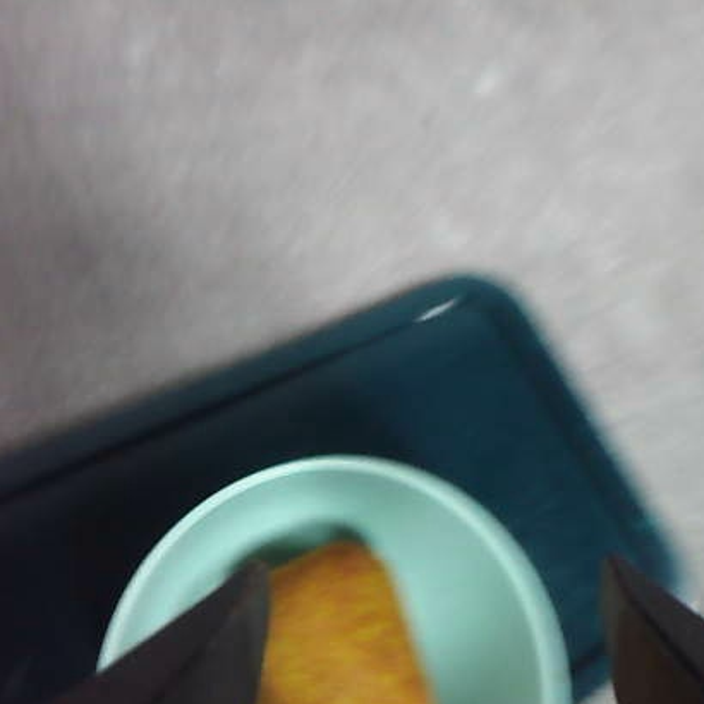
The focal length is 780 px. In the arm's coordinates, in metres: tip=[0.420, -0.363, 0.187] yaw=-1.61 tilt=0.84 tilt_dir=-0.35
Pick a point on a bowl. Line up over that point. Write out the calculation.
Bowl: at (517, 589)
Going straight down, the gripper lands at: (315, 659)
Error right in the picture ≈ 0.057 m
Error up in the picture ≈ 0.019 m
Picture right, in the arm's axes = (cos(yaw), sin(yaw)) = (cos(-1.61), sin(-1.61)) = (-0.039, -0.999)
Picture up, in the arm's axes = (-sin(yaw), cos(yaw)) = (0.999, -0.039)
Move = error right × picture right + error up × picture up = 0.057 × (-0.039, -0.999) + 0.019 × (0.999, -0.039) = (0.017, -0.058) m
Target = tip + move = (0.420, -0.363) + (0.017, -0.058) = (0.437, -0.421) m
Distance to move = √(0.017² + (-0.058)²) = 0.060 m
Already lined up (within 0.02 m)? 0.060 ≥ 0.02, so no
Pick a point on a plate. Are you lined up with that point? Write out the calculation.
Plate: at (528, 395)
Going straight down, the gripper lands at: (315, 659)
Error right in the picture ≈ 0.085 m
Error up in the picture ≈ 0.106 m
Picture right, in the arm's axes = (cos(yaw), sin(yaw)) = (cos(-1.61), sin(-1.61)) = (-0.039, -0.999)
Picture up, in the arm's axes = (-sin(yaw), cos(yaw)) = (0.999, -0.039)
Move = error right × picture right + error up × picture up = 0.085 × (-0.039, -0.999) + 0.106 × (0.999, -0.039) = (0.103, -0.089) m
Target = tip + move = (0.420, -0.363) + (0.103, -0.089) = (0.523, -0.452) m
Distance to move = √(0.103² + (-0.089)²) = 0.136 m
Lined up (within 0.02 m)? 0.136 ≥ 0.02, so no
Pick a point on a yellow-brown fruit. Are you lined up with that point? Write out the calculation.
Yellow-brown fruit: at (340, 670)
Going straight down, the gripper lands at: (315, 659)
Error right in the picture ≈ 0.007 m
Error up in the picture ≈ -0.004 m
Picture right, in the arm's axes = (cos(yaw), sin(yaw)) = (cos(-1.61), sin(-1.61)) = (-0.039, -0.999)
Picture up, in the arm's axes = (-sin(yaw), cos(yaw)) = (0.999, -0.039)
Move = error right × picture right + error up × picture up = 0.007 × (-0.039, -0.999) + (-0.004) × (0.999, -0.039) = (-0.004, -0.007) m
Target = tip + move = (0.420, -0.363) + (-0.004, -0.007) = (0.416, -0.370) m
Distance to move = √((-0.004)² + (-0.007)²) = 0.008 m
Lined up (within 0.02 m)? 0.008 < 0.02, so yes
